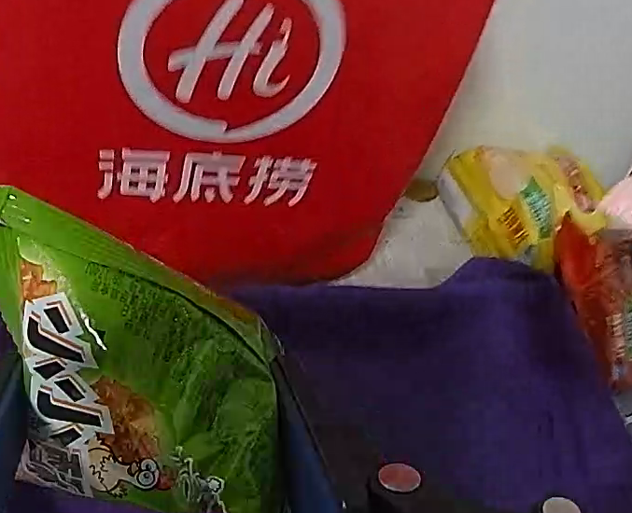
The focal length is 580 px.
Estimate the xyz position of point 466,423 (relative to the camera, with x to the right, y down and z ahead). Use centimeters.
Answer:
(8.9, 9.2, 30.7)

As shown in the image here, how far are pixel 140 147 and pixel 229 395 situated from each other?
151 mm

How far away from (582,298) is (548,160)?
0.123m

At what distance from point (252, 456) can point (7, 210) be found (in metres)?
0.063

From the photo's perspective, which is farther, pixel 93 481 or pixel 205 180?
pixel 205 180

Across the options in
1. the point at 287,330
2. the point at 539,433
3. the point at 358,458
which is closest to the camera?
the point at 358,458

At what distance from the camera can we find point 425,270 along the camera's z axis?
391mm

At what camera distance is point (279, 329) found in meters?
0.284

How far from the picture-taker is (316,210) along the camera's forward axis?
28.1 centimetres

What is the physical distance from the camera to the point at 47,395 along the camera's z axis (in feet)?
0.306

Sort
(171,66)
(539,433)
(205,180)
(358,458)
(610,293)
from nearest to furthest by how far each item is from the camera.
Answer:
(358,458), (171,66), (205,180), (539,433), (610,293)

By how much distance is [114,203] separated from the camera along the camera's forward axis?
24.0 centimetres

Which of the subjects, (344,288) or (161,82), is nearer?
(161,82)

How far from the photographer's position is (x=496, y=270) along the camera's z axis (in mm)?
363

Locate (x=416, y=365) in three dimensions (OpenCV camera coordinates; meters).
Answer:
(0.058, 0.060, 0.315)

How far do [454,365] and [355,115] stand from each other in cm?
16.0

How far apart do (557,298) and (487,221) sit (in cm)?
8.0

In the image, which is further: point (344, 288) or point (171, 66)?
point (344, 288)

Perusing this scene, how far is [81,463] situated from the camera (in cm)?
9.6

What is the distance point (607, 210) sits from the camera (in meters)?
0.439

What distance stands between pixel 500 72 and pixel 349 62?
260 millimetres

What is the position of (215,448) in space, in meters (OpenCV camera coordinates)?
(-0.016, 0.033, 0.093)

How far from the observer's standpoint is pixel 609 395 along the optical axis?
31.3 centimetres
